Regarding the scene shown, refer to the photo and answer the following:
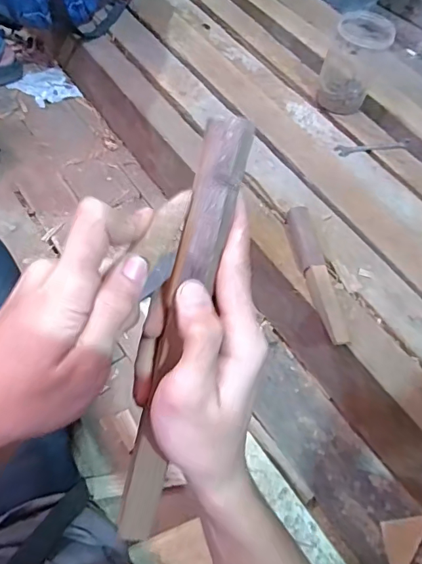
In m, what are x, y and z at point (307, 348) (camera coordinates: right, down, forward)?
(0.147, 0.100, 0.700)

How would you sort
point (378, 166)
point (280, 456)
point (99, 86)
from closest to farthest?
point (280, 456) < point (378, 166) < point (99, 86)

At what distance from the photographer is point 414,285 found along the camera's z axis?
695mm

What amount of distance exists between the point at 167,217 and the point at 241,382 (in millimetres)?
91

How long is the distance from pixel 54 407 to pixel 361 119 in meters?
0.854

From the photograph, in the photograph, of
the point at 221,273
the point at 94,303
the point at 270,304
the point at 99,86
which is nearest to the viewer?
the point at 94,303

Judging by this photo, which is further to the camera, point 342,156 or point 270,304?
point 342,156

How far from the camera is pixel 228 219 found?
0.230m

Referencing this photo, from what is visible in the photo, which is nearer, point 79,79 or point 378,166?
point 378,166

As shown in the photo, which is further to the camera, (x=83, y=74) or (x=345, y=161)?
(x=83, y=74)

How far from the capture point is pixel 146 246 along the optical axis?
227 millimetres

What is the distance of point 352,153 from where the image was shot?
83.0 cm

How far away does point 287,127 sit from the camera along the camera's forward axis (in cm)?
84.5

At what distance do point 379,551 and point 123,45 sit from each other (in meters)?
0.997

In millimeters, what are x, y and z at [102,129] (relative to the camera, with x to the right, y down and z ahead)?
(-237, -331, 957)

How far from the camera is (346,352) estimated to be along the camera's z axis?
630mm

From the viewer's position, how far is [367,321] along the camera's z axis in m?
0.657

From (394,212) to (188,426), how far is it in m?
0.664

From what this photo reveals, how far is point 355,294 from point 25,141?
0.731 meters

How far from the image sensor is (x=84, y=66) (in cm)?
95.8

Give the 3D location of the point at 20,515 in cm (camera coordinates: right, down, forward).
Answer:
(-19.0, 23.1, 45.3)

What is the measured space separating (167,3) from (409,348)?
93.7cm

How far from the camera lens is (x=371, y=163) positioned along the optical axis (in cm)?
82.5
